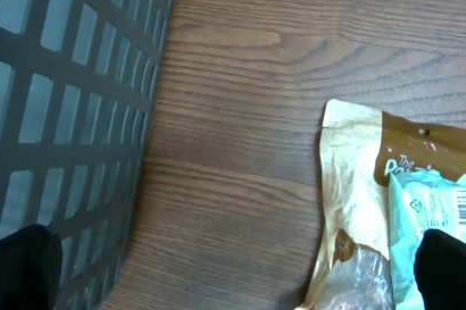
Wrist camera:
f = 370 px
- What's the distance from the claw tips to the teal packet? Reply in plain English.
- I'd put it at 20.6 cm.
